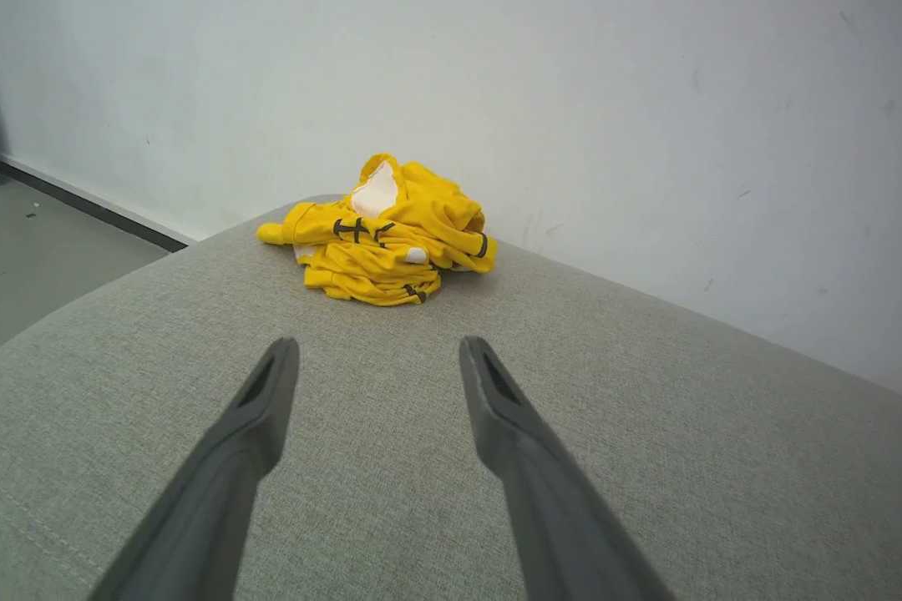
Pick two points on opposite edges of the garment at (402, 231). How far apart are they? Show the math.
True size: about 14.7 cm
Opposite edges: (311, 288), (463, 194)
Size in the image = sqrt((463 - 311)^2 + (288 - 194)^2) = 179 px
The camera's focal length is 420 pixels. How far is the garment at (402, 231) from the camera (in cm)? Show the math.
Distance from the camera = focal length * true size / size in the image = 420 * 14.7 / 179 = 34.5 cm
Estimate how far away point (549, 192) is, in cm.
61.9
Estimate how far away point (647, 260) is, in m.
0.601
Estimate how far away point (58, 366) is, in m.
0.264
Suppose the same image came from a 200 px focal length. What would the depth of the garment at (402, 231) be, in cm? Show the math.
Distance from the camera = focal length * true size / size in the image = 200 * 14.7 / 179 = 16.4 cm
